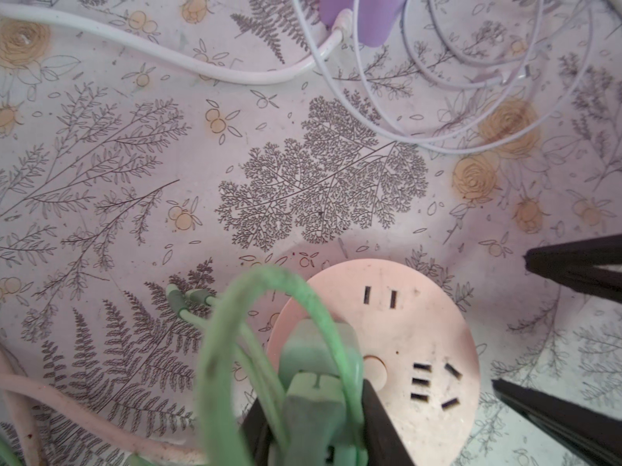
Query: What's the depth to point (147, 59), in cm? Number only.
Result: 17.9
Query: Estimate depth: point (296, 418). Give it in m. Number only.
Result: 0.065
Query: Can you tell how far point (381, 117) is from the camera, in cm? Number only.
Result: 16.9
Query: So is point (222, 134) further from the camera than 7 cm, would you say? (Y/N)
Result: Y
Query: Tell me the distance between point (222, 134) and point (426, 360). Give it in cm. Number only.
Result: 16.5
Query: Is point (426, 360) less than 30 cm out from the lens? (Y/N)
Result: Y
